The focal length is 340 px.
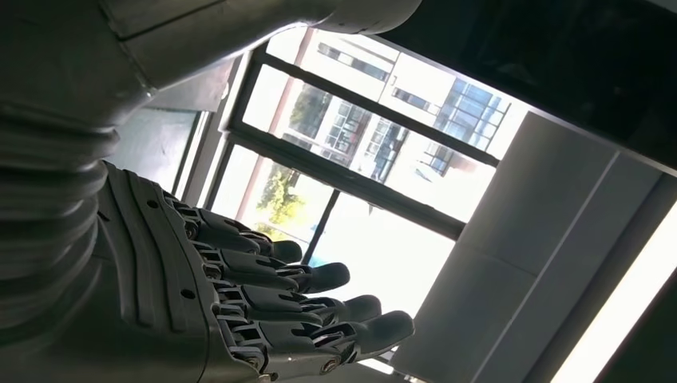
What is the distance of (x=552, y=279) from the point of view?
104.31 inches

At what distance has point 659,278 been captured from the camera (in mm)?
1526

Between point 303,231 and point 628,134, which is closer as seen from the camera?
point 628,134

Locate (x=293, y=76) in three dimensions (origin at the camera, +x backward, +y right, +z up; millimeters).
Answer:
(-2927, -381, 1020)

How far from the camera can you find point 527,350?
9.159 feet

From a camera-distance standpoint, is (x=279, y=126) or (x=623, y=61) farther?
(x=279, y=126)

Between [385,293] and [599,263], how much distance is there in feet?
5.53

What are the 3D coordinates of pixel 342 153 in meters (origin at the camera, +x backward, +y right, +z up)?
(-3.017, 0.035, 0.369)

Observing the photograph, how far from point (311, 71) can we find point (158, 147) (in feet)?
7.87

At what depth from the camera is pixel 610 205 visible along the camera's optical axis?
96.93 inches

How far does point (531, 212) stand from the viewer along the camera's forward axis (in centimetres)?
258.1

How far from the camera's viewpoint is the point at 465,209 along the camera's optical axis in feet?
9.63

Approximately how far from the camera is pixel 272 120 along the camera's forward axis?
9.923 feet

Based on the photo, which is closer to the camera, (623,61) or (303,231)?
(623,61)

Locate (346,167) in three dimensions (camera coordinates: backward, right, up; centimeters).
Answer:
(-300.2, 6.9, 24.2)

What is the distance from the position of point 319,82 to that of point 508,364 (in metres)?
2.85

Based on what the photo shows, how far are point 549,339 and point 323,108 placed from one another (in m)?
2.66

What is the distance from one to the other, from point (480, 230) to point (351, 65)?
1727mm

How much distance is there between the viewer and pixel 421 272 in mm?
3051

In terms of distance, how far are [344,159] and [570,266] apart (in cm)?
196.4

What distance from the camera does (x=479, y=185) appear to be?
2883mm
